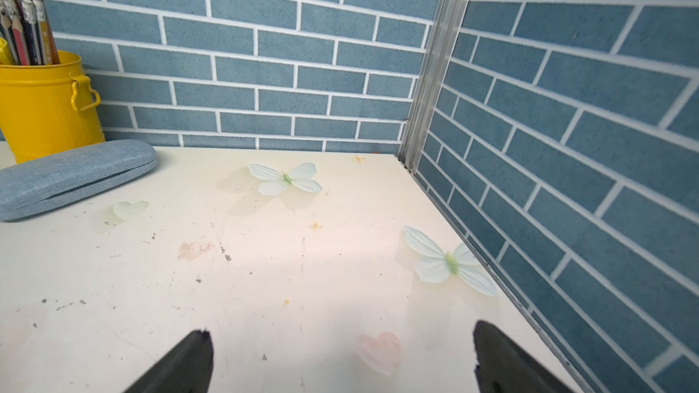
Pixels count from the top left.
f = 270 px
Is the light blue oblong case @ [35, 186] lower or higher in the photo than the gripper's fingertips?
The light blue oblong case @ [35, 186] is higher in the photo.

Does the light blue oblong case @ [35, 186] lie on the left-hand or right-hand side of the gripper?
That's left.

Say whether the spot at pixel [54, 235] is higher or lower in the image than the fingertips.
In the image, the spot at pixel [54, 235] appears higher than the fingertips.

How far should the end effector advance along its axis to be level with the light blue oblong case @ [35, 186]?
Still 17.5 cm.

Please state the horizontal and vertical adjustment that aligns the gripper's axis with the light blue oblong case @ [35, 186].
The gripper should go 30.2 cm to the left and 3.6 cm down.

